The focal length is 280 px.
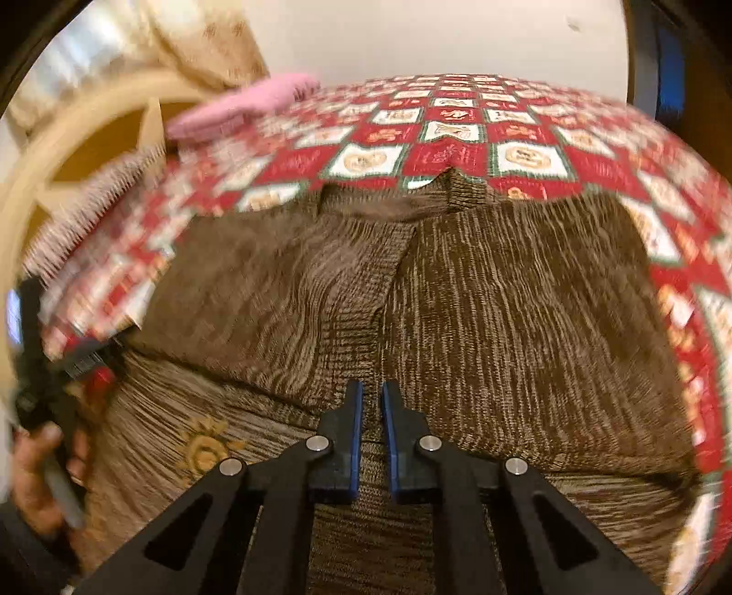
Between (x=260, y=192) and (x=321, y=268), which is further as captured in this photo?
(x=260, y=192)

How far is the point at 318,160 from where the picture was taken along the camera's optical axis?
307mm

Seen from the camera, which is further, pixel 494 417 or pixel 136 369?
pixel 136 369

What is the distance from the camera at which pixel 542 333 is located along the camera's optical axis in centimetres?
11.2

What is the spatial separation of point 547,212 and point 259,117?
2.942 ft

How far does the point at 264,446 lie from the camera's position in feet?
0.376

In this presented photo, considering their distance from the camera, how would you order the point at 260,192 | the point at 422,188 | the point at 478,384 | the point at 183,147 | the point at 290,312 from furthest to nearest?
the point at 183,147
the point at 260,192
the point at 422,188
the point at 290,312
the point at 478,384

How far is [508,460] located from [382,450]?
5.3cm

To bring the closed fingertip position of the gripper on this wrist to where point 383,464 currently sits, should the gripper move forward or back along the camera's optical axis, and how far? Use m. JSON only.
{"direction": "back", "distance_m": 0.030}

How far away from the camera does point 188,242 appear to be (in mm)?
233

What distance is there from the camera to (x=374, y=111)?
42.3cm

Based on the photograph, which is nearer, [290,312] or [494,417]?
[494,417]

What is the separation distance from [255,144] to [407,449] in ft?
1.944

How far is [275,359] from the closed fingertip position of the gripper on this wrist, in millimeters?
52

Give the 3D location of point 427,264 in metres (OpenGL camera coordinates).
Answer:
(0.032, 0.027, -0.153)

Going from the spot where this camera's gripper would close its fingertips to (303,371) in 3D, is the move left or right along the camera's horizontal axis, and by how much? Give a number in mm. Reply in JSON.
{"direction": "left", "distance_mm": 33}

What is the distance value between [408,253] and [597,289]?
112 mm

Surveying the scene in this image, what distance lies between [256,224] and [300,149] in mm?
191

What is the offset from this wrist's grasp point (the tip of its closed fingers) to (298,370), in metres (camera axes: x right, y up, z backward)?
(-0.036, 0.009, -0.003)

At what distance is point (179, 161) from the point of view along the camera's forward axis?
2.300 feet

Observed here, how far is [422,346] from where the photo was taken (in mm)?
125

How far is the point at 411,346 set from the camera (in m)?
0.127

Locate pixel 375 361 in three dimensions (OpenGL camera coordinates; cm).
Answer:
(0.2, -2.2, -12.7)

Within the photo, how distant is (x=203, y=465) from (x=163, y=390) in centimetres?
6.5

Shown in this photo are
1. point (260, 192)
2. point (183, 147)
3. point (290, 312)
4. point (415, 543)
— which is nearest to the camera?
point (415, 543)

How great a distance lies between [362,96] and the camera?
568 mm

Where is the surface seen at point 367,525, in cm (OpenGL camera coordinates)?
(-0.1, -8.2, -8.6)
